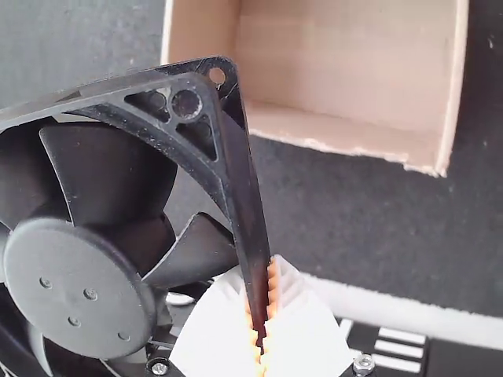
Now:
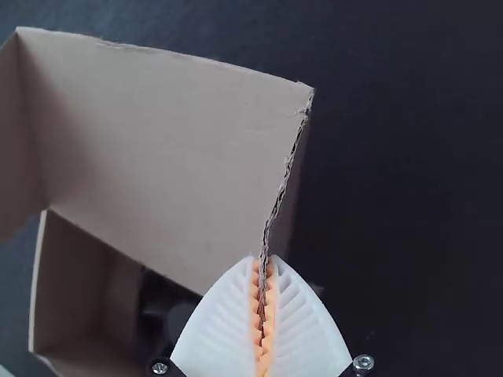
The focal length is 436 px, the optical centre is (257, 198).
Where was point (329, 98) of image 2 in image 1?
out of view
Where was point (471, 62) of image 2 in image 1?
out of view
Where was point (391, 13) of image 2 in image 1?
out of view
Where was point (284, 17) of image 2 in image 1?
out of view
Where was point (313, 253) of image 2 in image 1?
out of view
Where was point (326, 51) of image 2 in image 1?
out of view
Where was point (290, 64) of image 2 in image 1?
out of view
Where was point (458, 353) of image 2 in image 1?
out of view
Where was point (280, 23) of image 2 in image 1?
out of view
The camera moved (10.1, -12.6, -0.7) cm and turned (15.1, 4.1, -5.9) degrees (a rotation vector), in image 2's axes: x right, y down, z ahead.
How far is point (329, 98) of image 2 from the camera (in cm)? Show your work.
In image 1: out of view, so can't triangulate
Depth ≈ 28.4 cm
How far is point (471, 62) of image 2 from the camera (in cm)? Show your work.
In image 1: out of view, so can't triangulate
Depth ≈ 24.9 cm
